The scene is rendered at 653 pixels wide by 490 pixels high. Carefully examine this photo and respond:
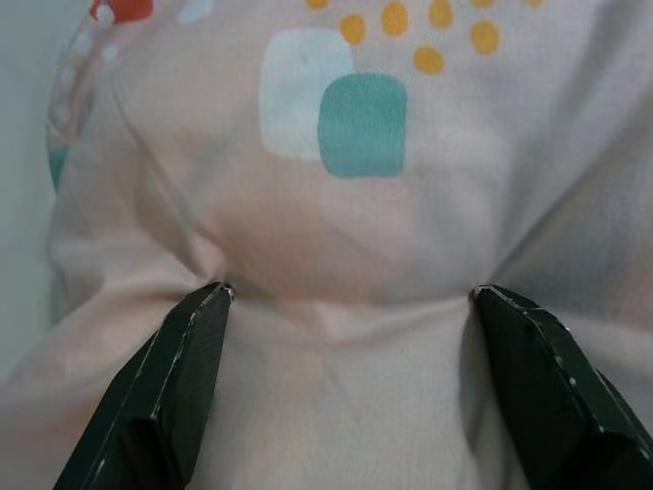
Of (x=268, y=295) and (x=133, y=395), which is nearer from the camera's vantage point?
(x=133, y=395)

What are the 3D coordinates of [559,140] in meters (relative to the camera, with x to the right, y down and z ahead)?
(0.051, -0.024, 0.094)

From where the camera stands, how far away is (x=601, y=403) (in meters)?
0.071

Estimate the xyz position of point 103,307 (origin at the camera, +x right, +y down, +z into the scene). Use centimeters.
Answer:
(-5.6, 1.5, 10.4)

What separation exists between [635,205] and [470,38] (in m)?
0.051

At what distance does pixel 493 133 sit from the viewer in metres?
0.095

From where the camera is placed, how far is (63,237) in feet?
0.372

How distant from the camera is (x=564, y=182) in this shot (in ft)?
0.312

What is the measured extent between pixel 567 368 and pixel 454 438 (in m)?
0.042

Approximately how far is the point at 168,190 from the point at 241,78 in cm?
3.3

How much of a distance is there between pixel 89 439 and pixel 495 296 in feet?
0.284

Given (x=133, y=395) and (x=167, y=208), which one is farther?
(x=167, y=208)

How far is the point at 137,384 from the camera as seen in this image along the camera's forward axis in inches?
2.84

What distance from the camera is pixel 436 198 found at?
0.317 feet

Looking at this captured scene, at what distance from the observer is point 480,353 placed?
0.105 meters

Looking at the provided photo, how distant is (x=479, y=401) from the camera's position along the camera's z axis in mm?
101

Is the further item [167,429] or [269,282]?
[269,282]

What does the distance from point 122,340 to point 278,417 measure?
1.69 inches

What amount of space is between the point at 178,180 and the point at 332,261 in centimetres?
4.3

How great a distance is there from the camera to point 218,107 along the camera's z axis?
0.348 ft

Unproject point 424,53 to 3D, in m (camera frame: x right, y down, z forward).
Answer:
(0.021, -0.043, 0.094)
